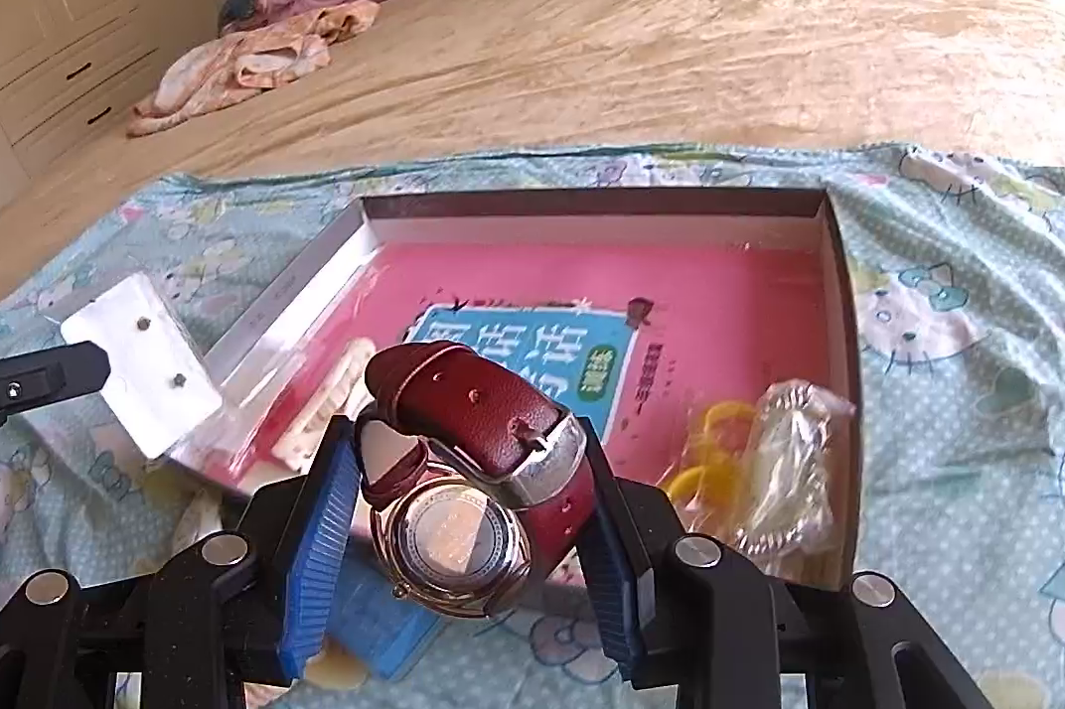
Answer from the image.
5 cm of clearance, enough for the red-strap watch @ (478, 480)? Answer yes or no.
yes

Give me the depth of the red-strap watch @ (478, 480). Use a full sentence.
The estimated depth of the red-strap watch @ (478, 480) from the camera is 9.6 cm.

